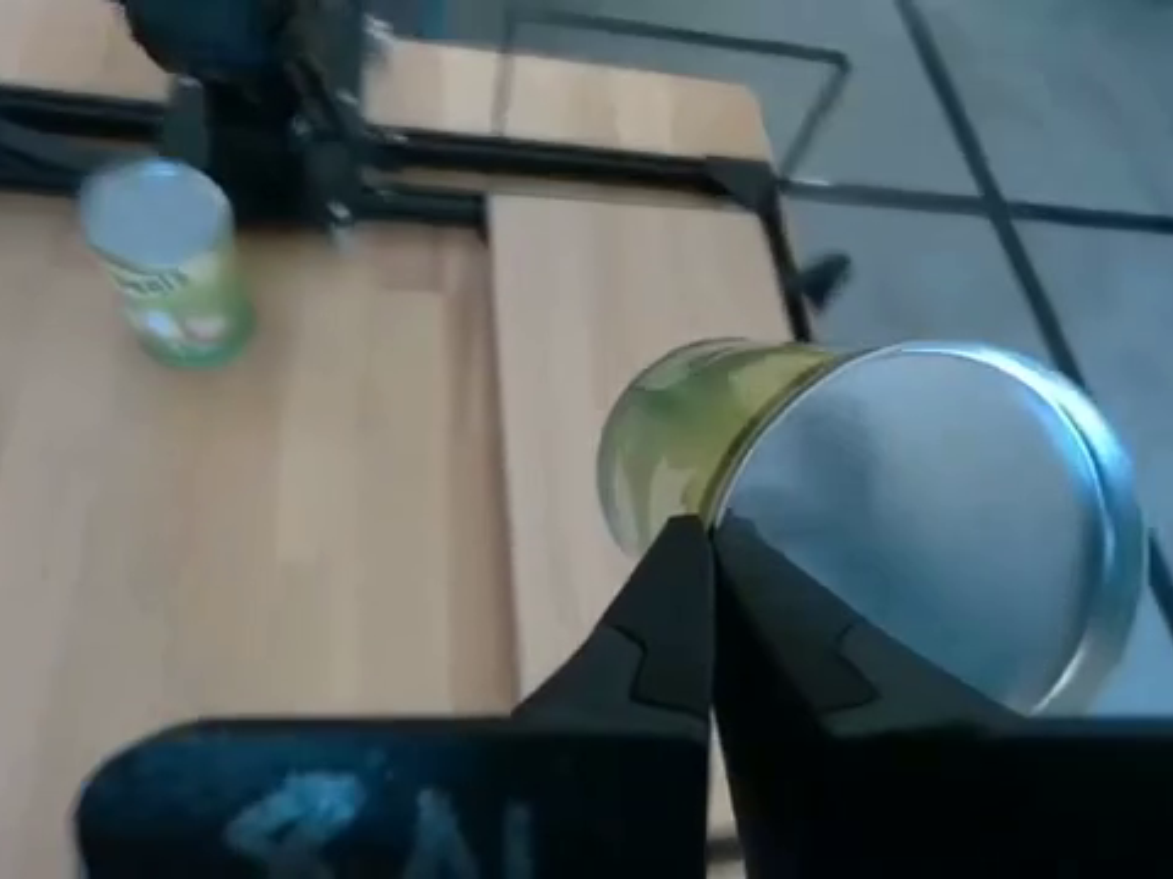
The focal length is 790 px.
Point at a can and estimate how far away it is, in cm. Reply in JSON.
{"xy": [152, 206], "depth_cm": 40.5}
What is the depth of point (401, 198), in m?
0.556
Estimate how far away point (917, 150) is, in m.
2.205
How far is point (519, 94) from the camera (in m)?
0.646
